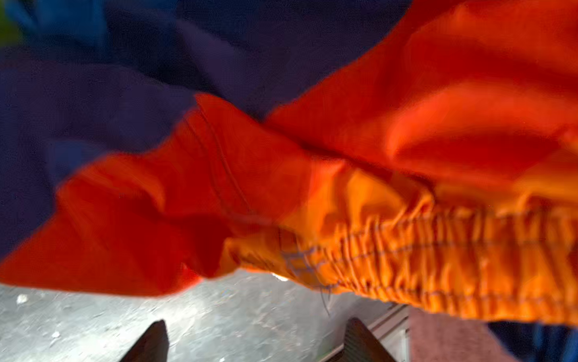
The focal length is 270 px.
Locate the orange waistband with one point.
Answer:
(456, 259)

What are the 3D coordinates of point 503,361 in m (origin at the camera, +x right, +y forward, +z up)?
(0.417, 0.585, -0.332)

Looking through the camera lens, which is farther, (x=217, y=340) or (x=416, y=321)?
(x=416, y=321)

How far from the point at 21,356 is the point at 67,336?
0.111 ft

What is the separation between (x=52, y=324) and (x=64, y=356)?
32 mm

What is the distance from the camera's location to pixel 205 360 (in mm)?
328

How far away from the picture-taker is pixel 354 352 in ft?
0.284

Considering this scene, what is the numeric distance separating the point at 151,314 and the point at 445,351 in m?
0.668

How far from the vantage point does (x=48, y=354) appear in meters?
0.218

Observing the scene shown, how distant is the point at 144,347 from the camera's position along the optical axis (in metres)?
0.074

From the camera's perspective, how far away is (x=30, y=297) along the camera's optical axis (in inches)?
8.27

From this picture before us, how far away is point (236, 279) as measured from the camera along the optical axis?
0.361 m

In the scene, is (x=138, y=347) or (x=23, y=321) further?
(x=23, y=321)

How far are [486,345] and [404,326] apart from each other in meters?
0.155

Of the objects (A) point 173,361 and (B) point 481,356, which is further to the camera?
(B) point 481,356

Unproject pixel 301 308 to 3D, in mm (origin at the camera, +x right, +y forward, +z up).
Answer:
(18, 451, -198)

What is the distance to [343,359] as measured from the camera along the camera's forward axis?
510 millimetres

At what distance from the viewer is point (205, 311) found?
329 millimetres
